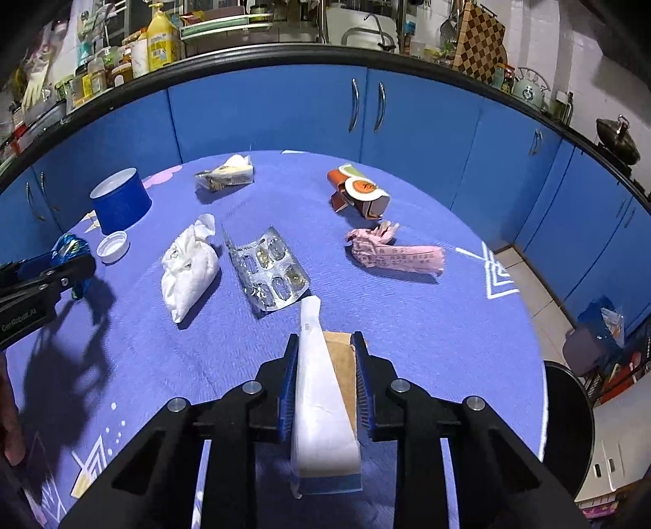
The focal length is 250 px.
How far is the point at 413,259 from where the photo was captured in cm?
17.1

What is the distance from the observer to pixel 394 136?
486 mm

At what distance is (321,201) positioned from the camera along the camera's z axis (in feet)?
0.833

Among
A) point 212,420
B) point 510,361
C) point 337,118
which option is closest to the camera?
point 212,420

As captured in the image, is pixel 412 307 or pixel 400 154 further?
pixel 400 154

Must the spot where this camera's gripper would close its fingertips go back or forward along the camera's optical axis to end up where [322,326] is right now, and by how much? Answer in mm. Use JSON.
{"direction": "forward", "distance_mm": 28}

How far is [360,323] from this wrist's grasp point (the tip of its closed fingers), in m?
0.038

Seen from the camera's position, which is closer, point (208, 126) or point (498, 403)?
point (498, 403)

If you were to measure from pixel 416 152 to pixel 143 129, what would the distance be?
0.602 m

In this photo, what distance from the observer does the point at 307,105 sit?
38.3 centimetres

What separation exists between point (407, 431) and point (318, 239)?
0.577 ft

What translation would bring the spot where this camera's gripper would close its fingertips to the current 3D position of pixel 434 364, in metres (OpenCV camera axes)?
(0.067, 0.019, 0.011)

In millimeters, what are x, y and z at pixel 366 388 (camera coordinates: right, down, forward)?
(14, 38, 78)

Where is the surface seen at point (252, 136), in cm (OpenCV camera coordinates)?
(-13.5, -26.0, 39.7)

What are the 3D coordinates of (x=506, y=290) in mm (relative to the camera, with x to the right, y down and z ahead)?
(162, 13, 181)

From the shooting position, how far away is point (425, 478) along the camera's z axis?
0.040 metres

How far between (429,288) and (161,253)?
23.5 centimetres

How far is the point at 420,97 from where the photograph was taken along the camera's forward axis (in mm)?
422

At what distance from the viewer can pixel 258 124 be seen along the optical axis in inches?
15.11

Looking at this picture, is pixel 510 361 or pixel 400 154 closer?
pixel 510 361

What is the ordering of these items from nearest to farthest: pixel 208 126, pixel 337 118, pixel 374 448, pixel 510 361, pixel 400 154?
pixel 374 448 < pixel 510 361 < pixel 208 126 < pixel 337 118 < pixel 400 154

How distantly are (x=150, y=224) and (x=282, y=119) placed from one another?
1.009 feet

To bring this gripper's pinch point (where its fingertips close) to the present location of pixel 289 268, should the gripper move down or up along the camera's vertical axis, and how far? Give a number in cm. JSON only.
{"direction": "up", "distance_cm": 4.2}

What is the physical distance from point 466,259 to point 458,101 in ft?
1.706

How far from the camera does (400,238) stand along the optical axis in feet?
0.719

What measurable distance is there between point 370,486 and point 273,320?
0.117m

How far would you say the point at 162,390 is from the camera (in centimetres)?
11.8
